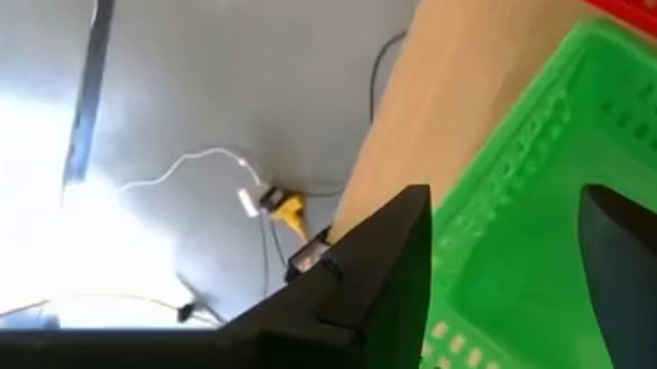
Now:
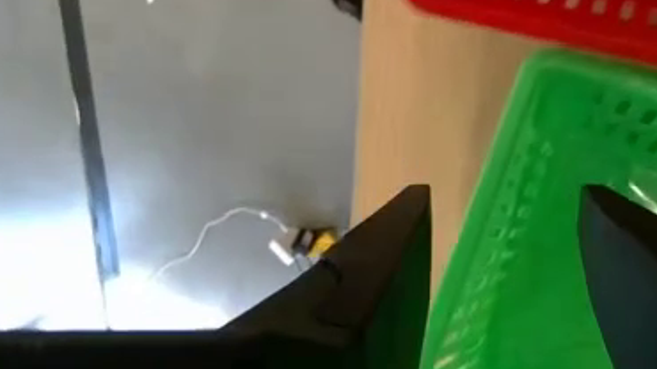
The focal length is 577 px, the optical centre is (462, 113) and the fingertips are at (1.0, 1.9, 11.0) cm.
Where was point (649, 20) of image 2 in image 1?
out of view
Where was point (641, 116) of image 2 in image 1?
out of view
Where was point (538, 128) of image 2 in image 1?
[568, 90]
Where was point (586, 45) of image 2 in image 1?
[636, 24]
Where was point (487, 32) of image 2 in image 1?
out of view
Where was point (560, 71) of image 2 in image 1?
[606, 41]
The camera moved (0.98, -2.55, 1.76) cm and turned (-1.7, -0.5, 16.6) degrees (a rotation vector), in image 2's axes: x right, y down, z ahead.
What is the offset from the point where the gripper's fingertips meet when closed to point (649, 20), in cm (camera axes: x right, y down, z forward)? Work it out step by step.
Same point in image 1: out of view, so can't triangulate
Depth by eye ~ 14.5 cm
Right of the camera = (x - centre x) * depth / focal length = (649 - 462) * 14.5 / 577 = 4.7 cm
Down from the camera = (y - centre y) * depth / focal length = (20 - 113) * 14.5 / 577 = -2.3 cm
Offset = (right, down, depth) - fingertips = (4.7, -2.3, 14.5) - (1.0, 1.9, 11.0) = (3.7, -4.2, 3.5) cm
If I closed now, would that point be between the fingertips? no
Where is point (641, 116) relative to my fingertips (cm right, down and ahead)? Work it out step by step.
Same point in image 1: out of view, so can't triangulate
Depth by eye ~ 15.1 cm
Right of the camera = (x - centre x) * depth / focal length = (641 - 462) * 15.1 / 577 = 4.7 cm
Down from the camera = (y - centre y) * depth / focal length = (116 - 113) * 15.1 / 577 = 0.1 cm
Offset = (right, down, depth) - fingertips = (4.7, 0.1, 15.1) - (1.0, 1.9, 11.0) = (3.7, -1.8, 4.1) cm
If I closed now, would that point be between the fingertips? no
